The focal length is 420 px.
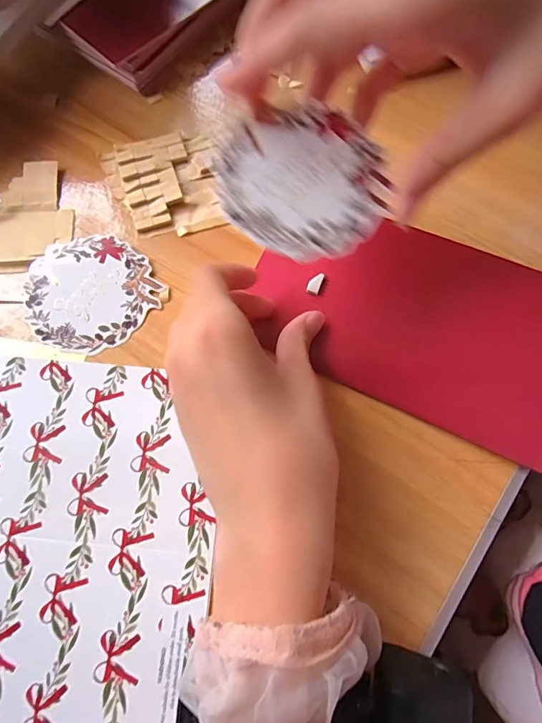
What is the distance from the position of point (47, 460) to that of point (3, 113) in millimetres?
233

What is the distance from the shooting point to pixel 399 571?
0.184 m

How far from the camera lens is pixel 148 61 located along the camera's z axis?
0.899 ft

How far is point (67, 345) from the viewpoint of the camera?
0.716ft

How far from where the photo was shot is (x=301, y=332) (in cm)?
20.5

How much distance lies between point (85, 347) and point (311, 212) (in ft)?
0.435

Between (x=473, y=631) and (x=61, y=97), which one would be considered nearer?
(x=473, y=631)

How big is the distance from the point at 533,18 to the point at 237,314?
0.403 ft

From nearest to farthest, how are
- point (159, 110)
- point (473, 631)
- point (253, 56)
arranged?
point (253, 56) < point (473, 631) < point (159, 110)

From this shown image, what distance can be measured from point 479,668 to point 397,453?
12.8 centimetres

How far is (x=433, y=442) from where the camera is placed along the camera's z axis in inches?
8.02

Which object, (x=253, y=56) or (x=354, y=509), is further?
(x=354, y=509)

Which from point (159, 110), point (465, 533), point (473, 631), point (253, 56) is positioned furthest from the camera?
point (159, 110)

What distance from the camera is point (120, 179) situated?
254 millimetres

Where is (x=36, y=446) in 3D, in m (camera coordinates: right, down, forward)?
(-0.113, 0.042, 0.199)

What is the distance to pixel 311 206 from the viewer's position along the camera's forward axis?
171 mm

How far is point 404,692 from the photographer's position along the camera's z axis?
0.440 ft

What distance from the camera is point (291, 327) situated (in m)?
0.205

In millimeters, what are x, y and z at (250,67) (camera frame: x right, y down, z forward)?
(-8, -107, 162)

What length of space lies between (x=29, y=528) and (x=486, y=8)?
0.253 meters

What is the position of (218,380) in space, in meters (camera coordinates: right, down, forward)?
(-0.019, 0.007, 0.149)

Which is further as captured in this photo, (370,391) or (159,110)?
(159,110)

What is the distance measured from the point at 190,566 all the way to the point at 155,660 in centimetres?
3.9
